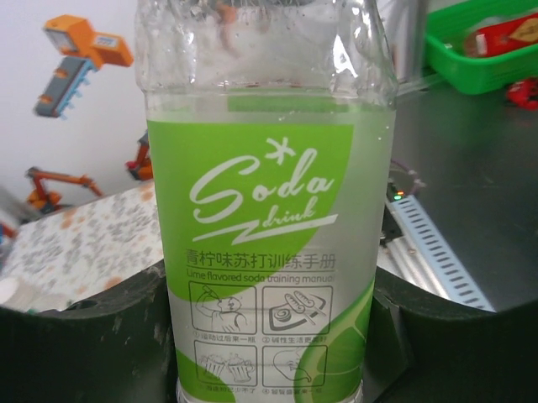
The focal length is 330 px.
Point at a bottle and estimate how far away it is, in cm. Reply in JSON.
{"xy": [270, 94], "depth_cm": 6.4}
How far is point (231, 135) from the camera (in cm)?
6.5
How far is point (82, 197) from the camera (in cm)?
85.7
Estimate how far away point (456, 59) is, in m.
0.636
